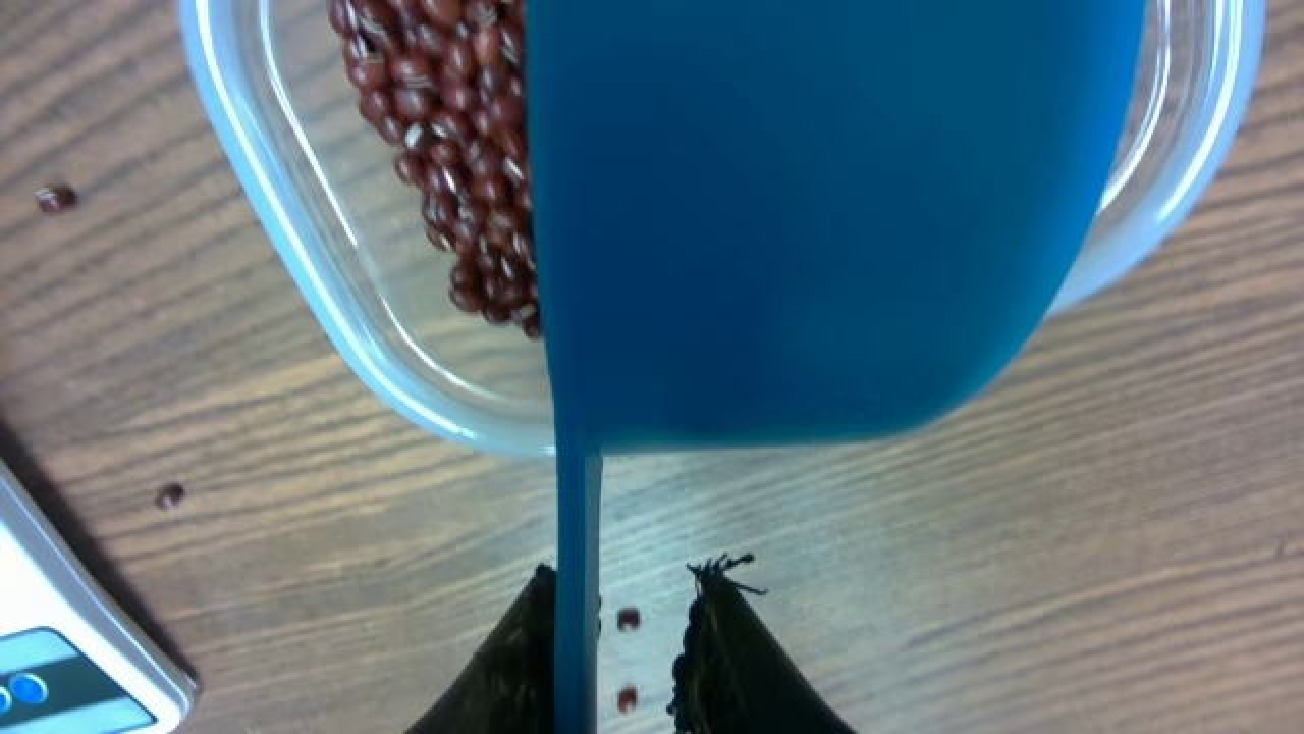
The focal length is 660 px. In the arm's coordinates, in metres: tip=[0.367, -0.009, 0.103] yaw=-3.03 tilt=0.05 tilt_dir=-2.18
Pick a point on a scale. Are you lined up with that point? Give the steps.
Scale: at (60, 655)
Going straight down, the gripper lands at: (635, 342)
Error right in the image ≈ -0.186 m
Error up in the image ≈ -0.100 m
Image right, in the arm's axes = (cos(yaw), sin(yaw)) = (cos(-3.03), sin(-3.03)) = (-0.994, -0.111)
Image up, in the arm's axes = (-sin(yaw), cos(yaw)) = (0.111, -0.994)
Move = error right × image right + error up × image up = -0.186 × (-0.994, -0.111) + (-0.100) × (0.111, -0.994) = (0.174, 0.120) m
New position = tip + move = (0.367, -0.009) + (0.174, 0.120) = (0.541, 0.111) m
Distance to move = √(0.174² + 0.120²) = 0.211 m
Lined up (within 0.02 m)? 0.211 ≥ 0.02, so no
